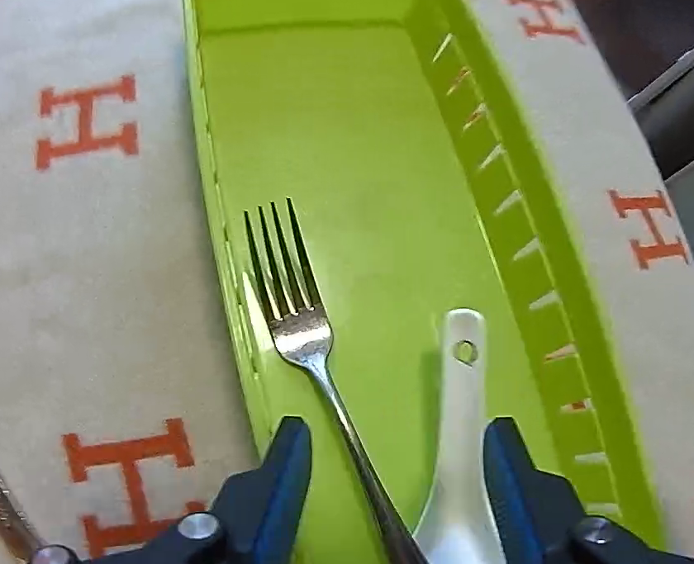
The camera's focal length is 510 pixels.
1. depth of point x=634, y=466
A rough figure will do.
It's about 14 centimetres away.
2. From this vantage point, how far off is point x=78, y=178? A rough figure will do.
Depth: 18 centimetres.
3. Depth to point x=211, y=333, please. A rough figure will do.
It's 17 centimetres away.
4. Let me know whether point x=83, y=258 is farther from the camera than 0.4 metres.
No
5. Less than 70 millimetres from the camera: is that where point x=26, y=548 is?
No
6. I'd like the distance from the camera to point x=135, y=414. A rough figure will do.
It's about 16 centimetres away.
